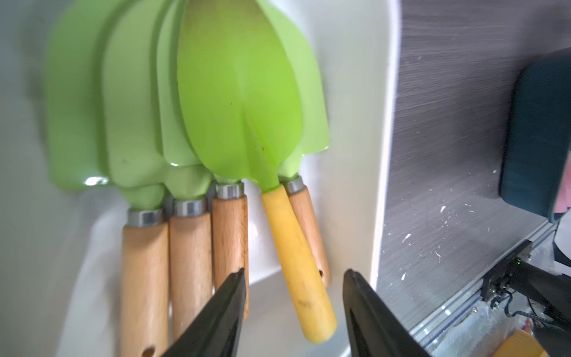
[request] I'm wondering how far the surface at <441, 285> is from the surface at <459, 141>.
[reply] My estimate is 228 mm.
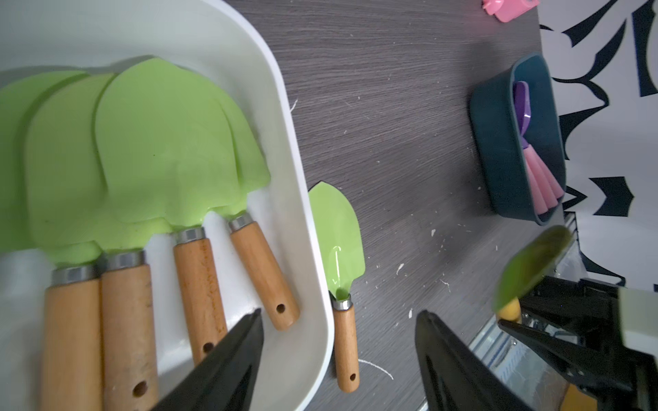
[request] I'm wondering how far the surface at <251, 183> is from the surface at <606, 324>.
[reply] My estimate is 338 mm.
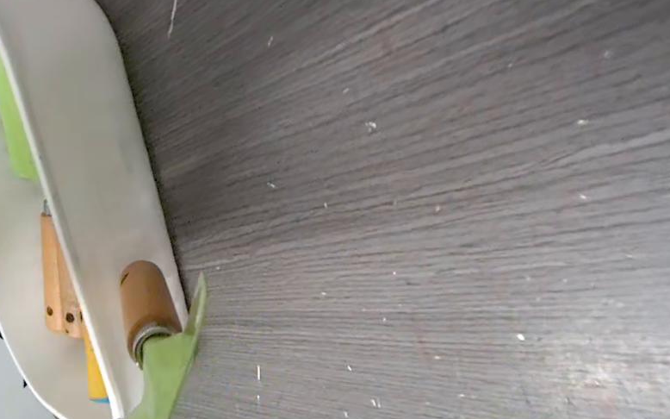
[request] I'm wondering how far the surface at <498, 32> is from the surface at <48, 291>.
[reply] My estimate is 333 mm.
